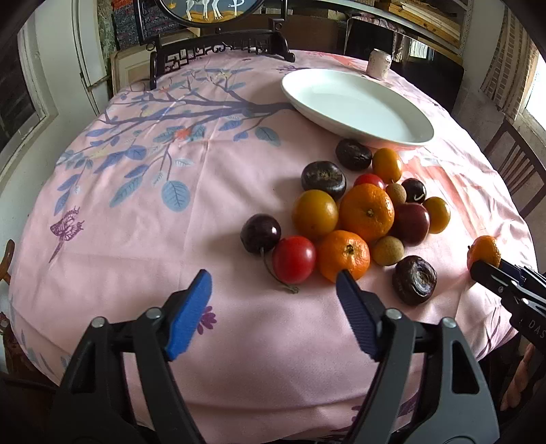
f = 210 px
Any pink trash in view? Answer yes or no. No.
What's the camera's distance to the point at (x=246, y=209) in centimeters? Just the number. 17.6
